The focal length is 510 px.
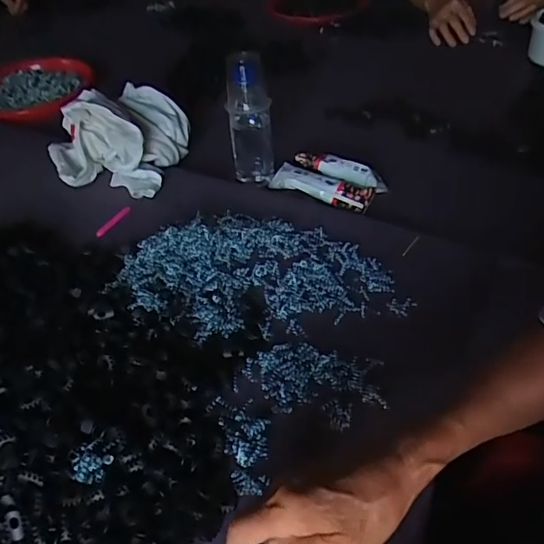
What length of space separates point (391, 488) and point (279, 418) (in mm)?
174

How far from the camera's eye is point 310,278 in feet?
1.944

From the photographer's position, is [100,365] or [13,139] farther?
[13,139]

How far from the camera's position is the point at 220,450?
440 millimetres

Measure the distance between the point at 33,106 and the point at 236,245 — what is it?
0.606 m

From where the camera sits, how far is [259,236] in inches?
25.54

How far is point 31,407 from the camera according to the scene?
44.4 cm

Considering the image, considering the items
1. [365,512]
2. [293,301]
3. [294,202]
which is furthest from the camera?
[294,202]

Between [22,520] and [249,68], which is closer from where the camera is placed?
[22,520]

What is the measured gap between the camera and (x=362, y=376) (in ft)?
1.628

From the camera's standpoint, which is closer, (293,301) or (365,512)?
(365,512)

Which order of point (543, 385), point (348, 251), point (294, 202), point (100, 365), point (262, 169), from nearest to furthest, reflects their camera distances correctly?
point (543, 385), point (100, 365), point (348, 251), point (294, 202), point (262, 169)

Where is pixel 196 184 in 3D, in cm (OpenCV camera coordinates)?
(-11.3, -13.1, 75.6)

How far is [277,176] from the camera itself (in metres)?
0.777

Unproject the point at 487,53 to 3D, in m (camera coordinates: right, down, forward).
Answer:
(0.463, -0.470, 1.097)

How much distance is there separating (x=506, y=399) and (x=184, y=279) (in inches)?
14.67

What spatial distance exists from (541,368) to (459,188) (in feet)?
1.697

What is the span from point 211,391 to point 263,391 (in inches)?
1.96

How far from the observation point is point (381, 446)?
436 millimetres

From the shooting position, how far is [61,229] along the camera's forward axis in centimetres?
67.0

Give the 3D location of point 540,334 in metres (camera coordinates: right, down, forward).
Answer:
(0.202, 0.047, 0.382)

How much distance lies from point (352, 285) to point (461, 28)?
0.793m

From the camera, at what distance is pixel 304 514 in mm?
299
